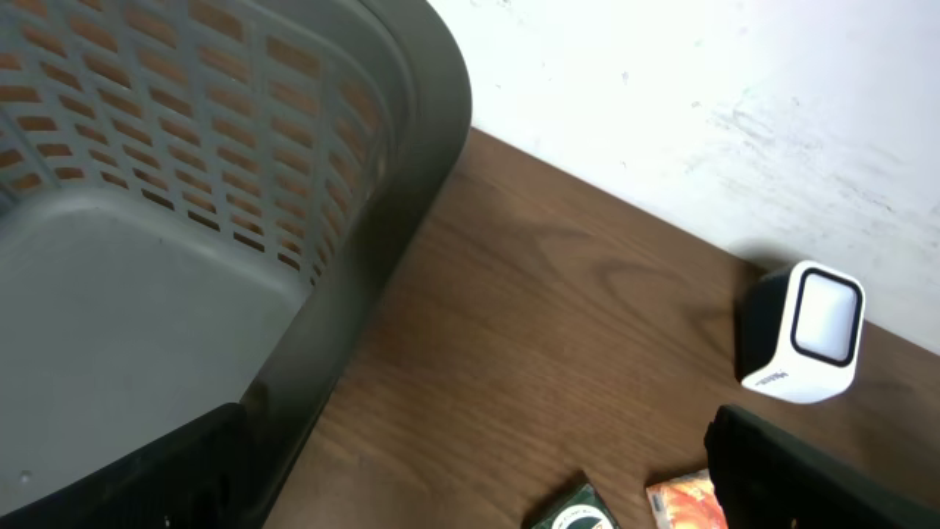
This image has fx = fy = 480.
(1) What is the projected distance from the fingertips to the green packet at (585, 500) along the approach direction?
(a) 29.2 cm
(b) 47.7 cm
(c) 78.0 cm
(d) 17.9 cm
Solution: d
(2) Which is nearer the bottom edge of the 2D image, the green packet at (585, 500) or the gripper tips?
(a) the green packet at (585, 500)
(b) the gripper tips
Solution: a
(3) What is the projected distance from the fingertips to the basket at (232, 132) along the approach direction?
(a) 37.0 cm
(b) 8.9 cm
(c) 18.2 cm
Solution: c
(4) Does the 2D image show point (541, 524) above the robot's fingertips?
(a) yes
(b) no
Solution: b
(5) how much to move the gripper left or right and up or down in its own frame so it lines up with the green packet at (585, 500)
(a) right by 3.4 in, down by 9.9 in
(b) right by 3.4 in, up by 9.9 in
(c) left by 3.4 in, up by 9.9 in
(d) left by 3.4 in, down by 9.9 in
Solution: a
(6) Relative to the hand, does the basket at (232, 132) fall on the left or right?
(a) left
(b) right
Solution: a
